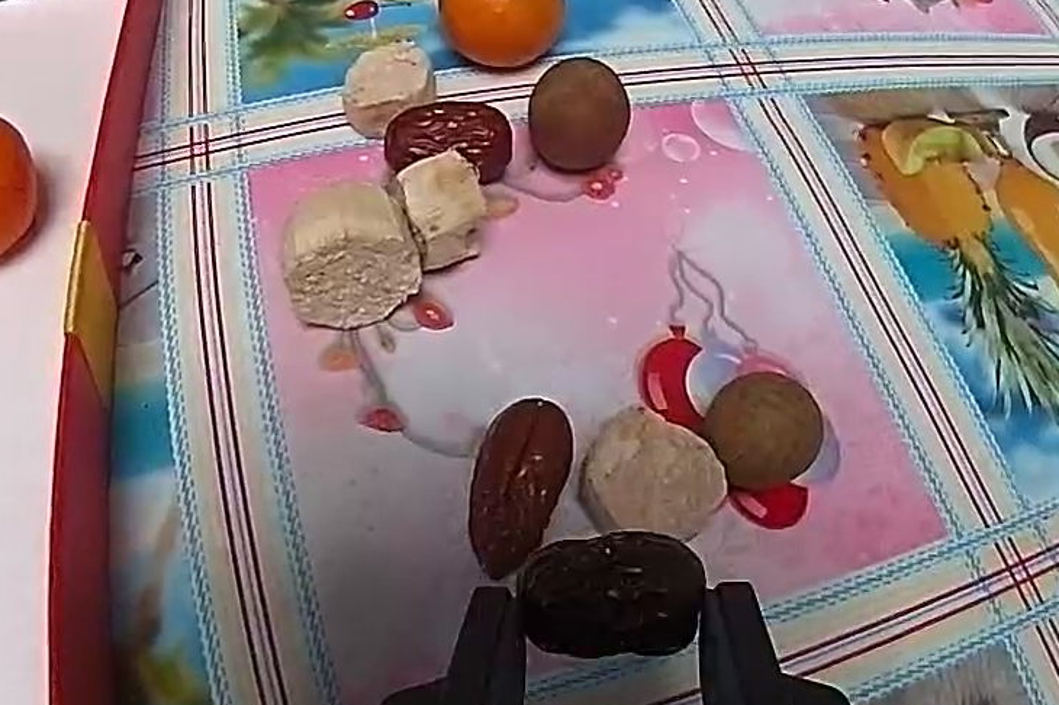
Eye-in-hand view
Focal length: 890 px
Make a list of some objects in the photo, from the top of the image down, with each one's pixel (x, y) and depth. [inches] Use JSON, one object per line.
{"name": "brown round nut", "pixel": [579, 110], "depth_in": 7.4}
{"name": "brown round nut", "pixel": [479, 131], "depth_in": 7.3}
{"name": "beige dried root piece", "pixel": [351, 256], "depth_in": 6.3}
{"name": "brown round nut", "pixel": [766, 430], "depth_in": 6.3}
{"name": "brown round nut", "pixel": [522, 463], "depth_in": 5.9}

